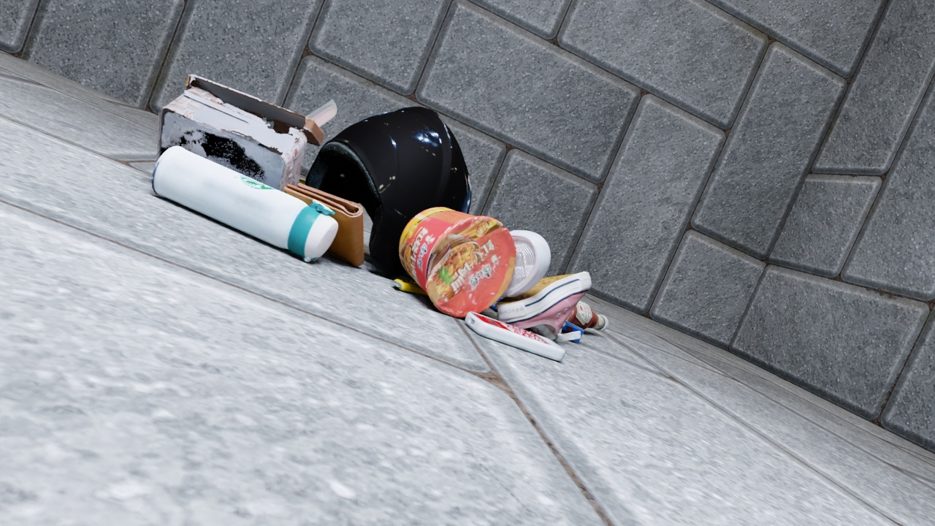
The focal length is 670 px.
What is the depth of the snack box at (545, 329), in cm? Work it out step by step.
Edges: (497, 306), (575, 309)
Actual size across the view ≈ 13.4 cm
Size in the image = √((575 - 497)² + (309 - 306)²) = 78 px
Distance = focal length · actual size / size in the image = 670 · 13.4 / 78 = 115.1 cm
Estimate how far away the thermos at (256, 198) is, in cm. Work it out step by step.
Edges: (156, 161), (333, 241)
Actual size across the view ≈ 23.9 cm
Size in the image = √((333 - 156)² + (241 - 161)²) = 194 px
Distance = focal length · actual size / size in the image = 670 · 23.9 / 194 = 82.5 cm
